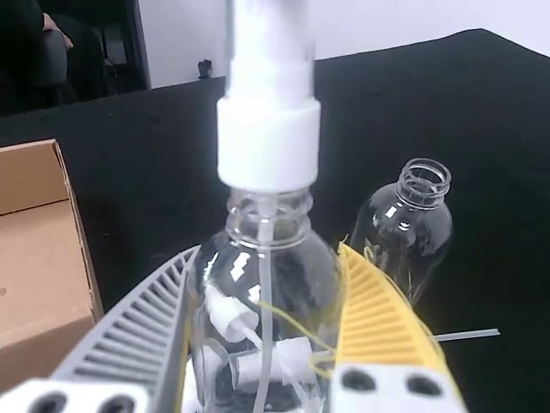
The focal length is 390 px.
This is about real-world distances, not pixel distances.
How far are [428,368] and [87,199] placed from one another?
329 millimetres

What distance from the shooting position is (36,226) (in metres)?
0.298

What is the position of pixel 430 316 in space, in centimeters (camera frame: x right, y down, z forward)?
(10.9, 7.5, 25.7)

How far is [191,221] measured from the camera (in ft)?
1.068

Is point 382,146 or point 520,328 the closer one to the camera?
point 520,328

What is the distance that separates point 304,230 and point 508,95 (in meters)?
0.576

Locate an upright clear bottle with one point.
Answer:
[258, 302]

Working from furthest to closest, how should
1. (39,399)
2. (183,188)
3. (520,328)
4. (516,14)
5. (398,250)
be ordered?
(516,14)
(183,188)
(520,328)
(398,250)
(39,399)

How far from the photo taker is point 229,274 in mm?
99

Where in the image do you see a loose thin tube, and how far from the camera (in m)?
[468, 333], 0.244 m

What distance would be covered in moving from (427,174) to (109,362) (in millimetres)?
146

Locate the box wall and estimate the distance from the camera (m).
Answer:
(39, 249), 0.284 m

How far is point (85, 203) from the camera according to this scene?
34.0 cm

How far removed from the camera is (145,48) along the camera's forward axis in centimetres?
160.5

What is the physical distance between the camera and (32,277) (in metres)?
0.266

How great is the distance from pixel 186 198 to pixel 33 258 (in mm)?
125

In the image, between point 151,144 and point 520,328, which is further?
point 151,144

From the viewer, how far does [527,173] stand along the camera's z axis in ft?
1.292

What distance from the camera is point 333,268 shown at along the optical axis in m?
0.106

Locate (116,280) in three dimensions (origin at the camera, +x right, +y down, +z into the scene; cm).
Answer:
(-10.4, 5.6, 27.4)
